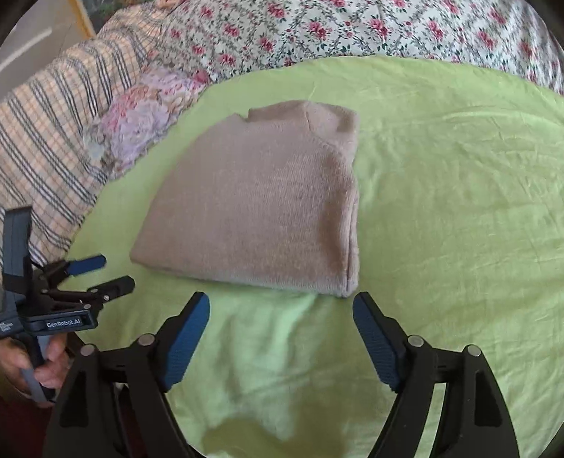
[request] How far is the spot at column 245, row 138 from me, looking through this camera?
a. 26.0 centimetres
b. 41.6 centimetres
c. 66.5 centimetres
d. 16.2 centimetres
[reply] a
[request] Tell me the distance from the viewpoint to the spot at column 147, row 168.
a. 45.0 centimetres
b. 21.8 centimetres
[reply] a
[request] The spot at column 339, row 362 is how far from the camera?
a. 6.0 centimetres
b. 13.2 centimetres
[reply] b
